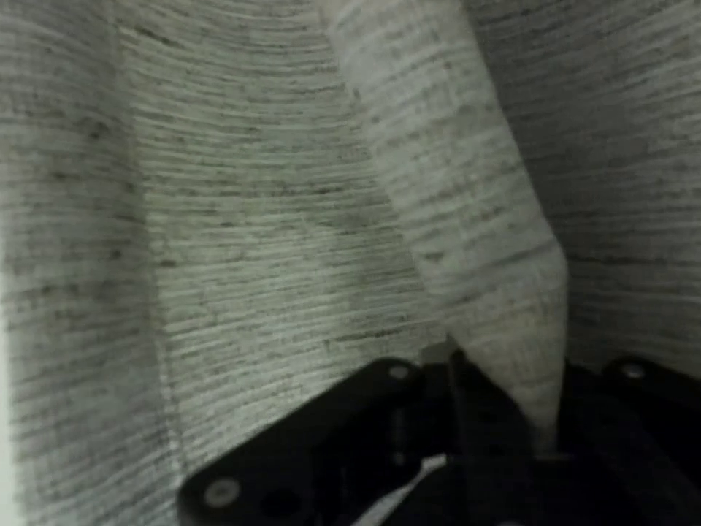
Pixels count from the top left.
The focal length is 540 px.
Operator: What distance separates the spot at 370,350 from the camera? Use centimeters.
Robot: 18.0
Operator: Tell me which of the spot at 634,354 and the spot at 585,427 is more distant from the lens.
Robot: spot at 634,354
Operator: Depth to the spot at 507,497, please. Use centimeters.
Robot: 7.4
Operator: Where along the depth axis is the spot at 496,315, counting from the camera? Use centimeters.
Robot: 10.8
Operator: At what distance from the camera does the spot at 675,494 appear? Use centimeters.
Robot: 7.4
